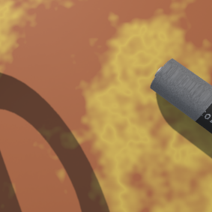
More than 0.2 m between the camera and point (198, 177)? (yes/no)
No
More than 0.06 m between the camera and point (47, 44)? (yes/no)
Yes
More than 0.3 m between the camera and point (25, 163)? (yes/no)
No
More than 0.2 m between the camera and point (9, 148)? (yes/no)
No
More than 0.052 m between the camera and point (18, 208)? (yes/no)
Yes
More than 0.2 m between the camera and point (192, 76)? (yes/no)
No
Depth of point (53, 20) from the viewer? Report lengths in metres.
0.132
